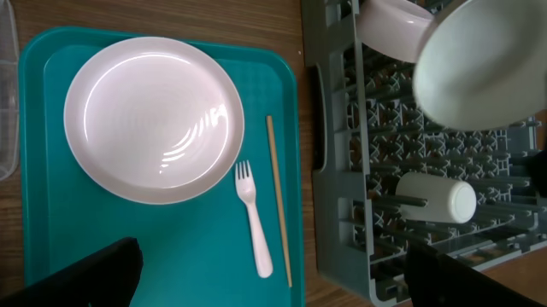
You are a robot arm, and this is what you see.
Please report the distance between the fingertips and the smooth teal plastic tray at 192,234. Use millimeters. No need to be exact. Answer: 269 mm
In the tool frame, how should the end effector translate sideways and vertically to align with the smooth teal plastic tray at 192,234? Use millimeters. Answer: left by 99 mm and down by 164 mm
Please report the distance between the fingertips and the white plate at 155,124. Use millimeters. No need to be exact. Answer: 271 mm
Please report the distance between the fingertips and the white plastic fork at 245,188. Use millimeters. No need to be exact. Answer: 266 mm
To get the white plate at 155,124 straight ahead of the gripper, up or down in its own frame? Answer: down
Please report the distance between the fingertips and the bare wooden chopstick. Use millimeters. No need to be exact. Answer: 293 mm
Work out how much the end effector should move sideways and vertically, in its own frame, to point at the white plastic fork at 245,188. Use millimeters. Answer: left by 37 mm and down by 125 mm
